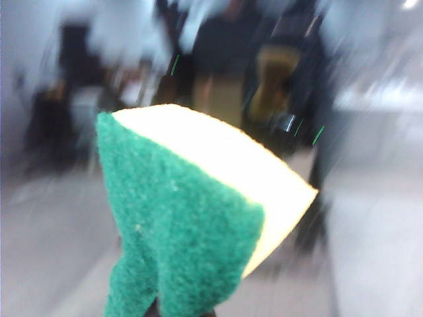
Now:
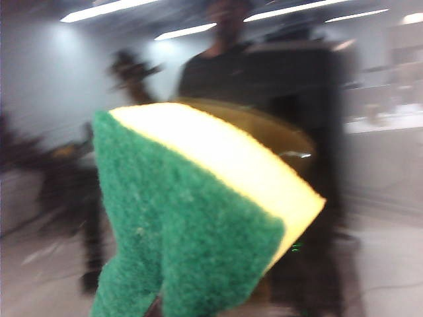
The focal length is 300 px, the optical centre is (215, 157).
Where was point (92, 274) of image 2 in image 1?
hidden
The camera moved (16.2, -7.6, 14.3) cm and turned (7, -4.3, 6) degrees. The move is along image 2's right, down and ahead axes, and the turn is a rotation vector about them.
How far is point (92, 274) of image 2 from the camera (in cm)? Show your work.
Match in image 1: hidden, so can't triangulate
Depth: about 91.6 cm
